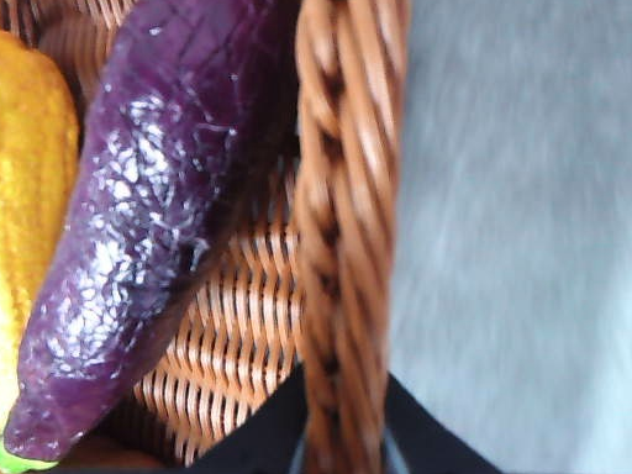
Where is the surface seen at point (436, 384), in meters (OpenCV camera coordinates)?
(0.042, 0.052, 0.192)

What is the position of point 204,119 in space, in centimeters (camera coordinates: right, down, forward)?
(-2.5, -2.6, 12.7)

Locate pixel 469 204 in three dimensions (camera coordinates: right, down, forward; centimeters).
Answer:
(4.9, -1.1, 17.7)

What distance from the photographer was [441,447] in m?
0.086

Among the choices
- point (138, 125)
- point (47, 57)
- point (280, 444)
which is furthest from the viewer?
point (47, 57)

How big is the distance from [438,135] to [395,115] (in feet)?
0.305

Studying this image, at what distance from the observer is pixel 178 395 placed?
0.674 ft

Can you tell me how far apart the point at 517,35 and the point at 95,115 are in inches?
4.63

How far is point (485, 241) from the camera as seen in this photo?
176 mm

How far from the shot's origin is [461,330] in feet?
0.607

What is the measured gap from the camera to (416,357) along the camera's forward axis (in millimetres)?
194

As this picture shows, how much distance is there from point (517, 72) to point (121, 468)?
0.623ft

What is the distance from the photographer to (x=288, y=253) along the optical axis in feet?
0.574

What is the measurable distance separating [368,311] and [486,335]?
102 mm

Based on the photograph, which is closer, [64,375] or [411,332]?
[64,375]

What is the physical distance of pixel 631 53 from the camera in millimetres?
151

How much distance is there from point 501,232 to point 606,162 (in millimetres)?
36

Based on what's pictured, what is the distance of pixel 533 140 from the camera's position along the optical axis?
0.542ft

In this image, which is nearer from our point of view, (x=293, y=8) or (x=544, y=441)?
(x=293, y=8)

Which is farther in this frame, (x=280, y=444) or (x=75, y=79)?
(x=75, y=79)

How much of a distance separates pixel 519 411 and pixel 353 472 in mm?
106

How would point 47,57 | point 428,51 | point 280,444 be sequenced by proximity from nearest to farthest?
point 280,444 → point 428,51 → point 47,57

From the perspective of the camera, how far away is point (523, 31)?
0.531 feet
